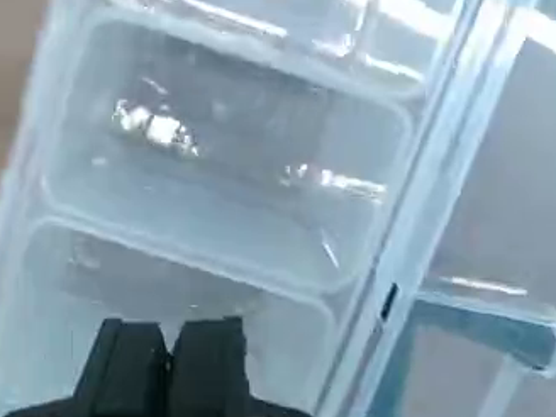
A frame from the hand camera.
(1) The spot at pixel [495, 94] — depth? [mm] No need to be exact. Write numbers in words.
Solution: One hundred seventy-three millimetres
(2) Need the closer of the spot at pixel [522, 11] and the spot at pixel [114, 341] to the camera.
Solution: The spot at pixel [114, 341]
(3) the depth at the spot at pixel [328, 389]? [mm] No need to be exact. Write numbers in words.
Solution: One hundred ninety-six millimetres
